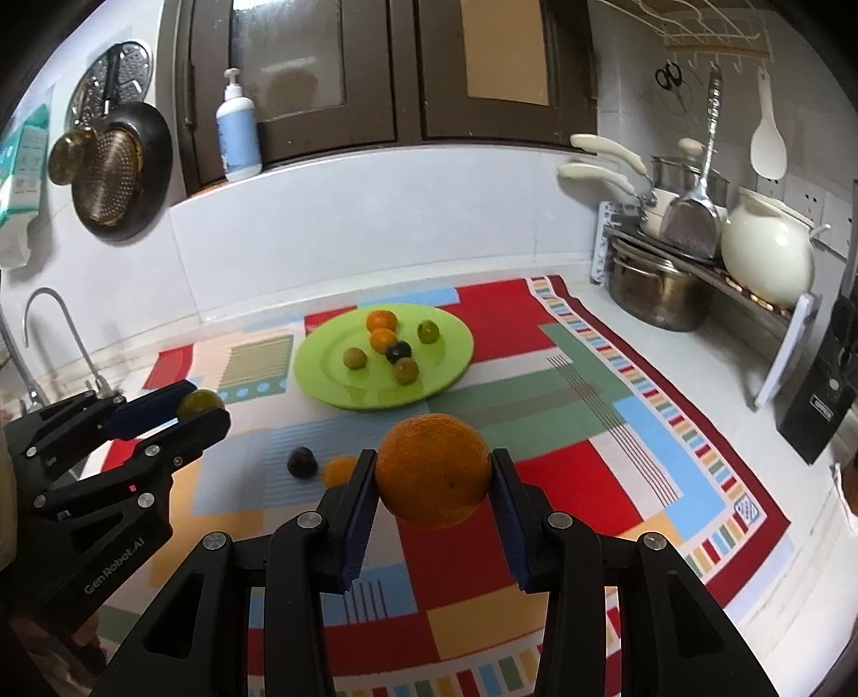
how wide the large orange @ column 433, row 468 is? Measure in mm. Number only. 37
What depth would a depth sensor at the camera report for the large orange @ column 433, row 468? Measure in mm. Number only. 94
